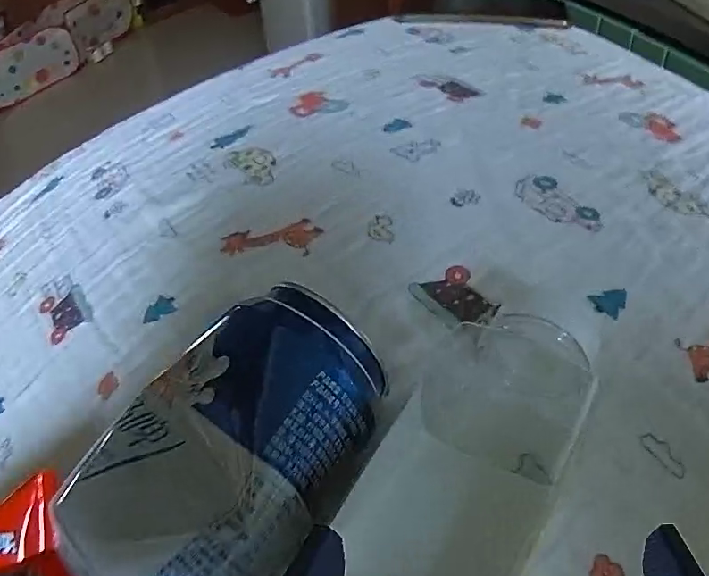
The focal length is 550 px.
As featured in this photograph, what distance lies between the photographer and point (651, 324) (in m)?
0.213

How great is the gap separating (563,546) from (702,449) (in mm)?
69

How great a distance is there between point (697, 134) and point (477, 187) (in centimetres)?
17.5

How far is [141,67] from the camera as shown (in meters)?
2.784

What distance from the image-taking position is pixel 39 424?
228 mm

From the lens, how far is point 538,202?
0.905 feet

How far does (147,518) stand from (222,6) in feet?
12.735

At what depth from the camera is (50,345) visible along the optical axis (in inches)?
10.27

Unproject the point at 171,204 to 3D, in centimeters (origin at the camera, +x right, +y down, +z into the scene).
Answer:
(-11.2, -5.3, 32.1)

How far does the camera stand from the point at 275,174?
1.059 ft

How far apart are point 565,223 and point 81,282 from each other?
264 millimetres

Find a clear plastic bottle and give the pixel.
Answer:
(483, 496)

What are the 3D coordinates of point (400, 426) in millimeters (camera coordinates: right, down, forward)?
(16, 51, 198)

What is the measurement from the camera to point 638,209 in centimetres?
26.5

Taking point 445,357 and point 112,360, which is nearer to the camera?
point 445,357

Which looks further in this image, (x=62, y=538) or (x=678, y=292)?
(x=678, y=292)

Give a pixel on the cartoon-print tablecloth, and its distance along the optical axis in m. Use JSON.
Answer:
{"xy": [671, 192], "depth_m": 0.273}

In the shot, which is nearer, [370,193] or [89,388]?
[89,388]

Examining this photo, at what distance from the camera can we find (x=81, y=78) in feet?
9.676
